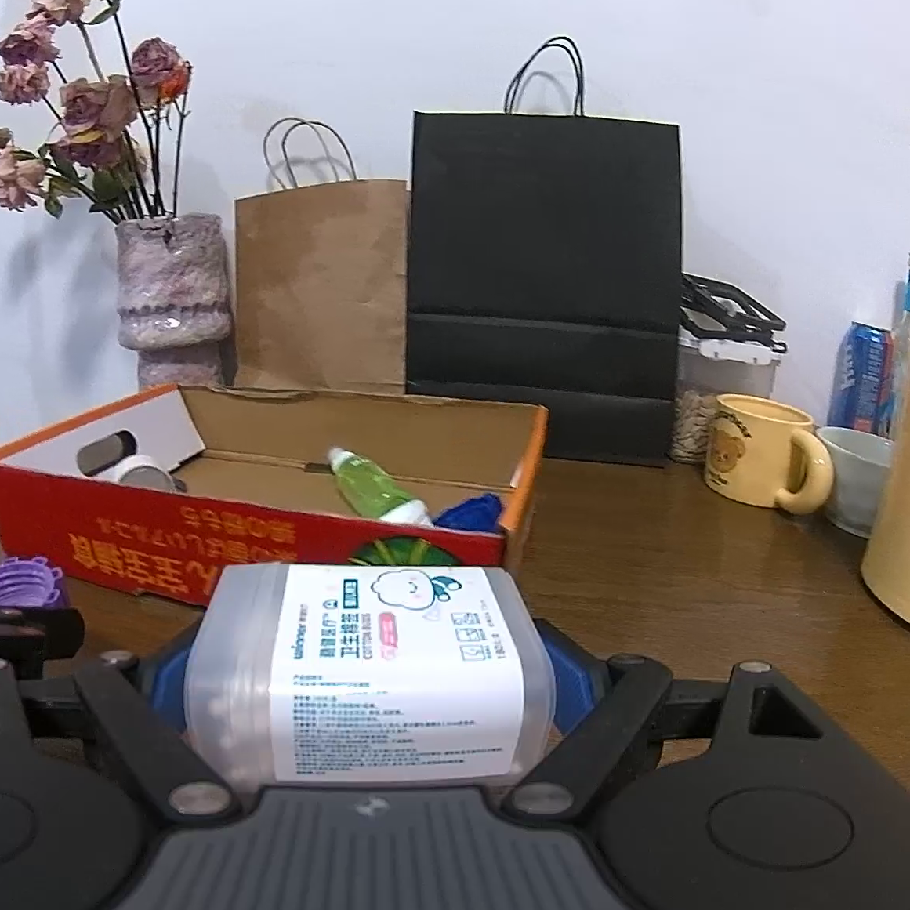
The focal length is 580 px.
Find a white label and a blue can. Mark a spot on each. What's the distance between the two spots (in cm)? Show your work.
White label: pixel (396, 668), depth: about 10.9 cm
Blue can: pixel (862, 375), depth: about 46.8 cm
Gap in the image plane: about 56.0 cm
Depth gap = 46.8 - 10.9 = 35.9 cm
Total distance = sqrt(gap in the image plane^2 + depth gap^2) = sqrt(56.0^2 + 35.9^2) = 66.5 cm
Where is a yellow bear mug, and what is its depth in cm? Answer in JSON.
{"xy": [766, 456], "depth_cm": 39.8}
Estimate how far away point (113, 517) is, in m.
0.282
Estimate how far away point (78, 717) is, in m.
0.080
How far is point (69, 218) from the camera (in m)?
0.693
